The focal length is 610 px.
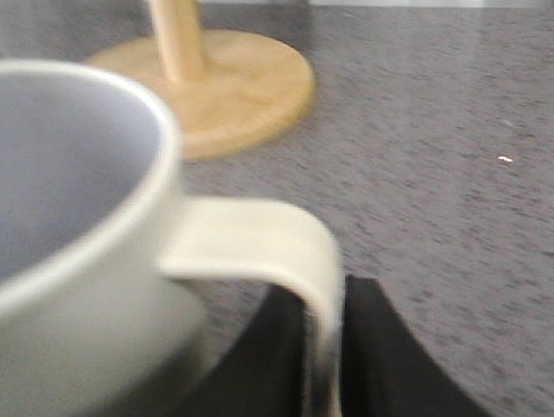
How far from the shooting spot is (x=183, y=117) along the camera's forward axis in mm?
293

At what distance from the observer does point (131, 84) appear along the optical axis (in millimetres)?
137

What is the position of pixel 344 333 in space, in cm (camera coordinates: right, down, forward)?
(1.2, 2.1, 10.5)

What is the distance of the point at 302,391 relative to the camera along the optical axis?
9.7 centimetres

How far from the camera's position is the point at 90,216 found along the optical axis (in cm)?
14.9

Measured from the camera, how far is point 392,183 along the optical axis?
0.251 metres

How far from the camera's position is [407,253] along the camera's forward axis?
0.217 meters

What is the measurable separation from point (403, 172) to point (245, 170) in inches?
2.71

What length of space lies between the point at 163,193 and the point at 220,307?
10.2cm

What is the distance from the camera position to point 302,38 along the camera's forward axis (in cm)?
38.6

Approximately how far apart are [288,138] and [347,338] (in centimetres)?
19.3

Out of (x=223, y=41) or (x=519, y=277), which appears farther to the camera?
(x=223, y=41)

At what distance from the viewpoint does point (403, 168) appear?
0.259 m

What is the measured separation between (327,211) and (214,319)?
0.065 metres

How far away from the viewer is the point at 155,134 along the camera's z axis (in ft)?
0.440

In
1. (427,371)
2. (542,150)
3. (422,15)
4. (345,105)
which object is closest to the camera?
(427,371)

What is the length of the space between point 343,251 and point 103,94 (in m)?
0.114

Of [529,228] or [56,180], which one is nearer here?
[56,180]

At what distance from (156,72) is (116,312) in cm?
25.1

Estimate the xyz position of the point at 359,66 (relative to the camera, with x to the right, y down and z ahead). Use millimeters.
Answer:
(47, -81, 345)

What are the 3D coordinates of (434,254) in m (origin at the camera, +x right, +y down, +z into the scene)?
(0.056, 0.017, 0.215)

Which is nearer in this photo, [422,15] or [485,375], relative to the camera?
[485,375]

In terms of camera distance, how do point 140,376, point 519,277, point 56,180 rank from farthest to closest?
1. point 519,277
2. point 56,180
3. point 140,376
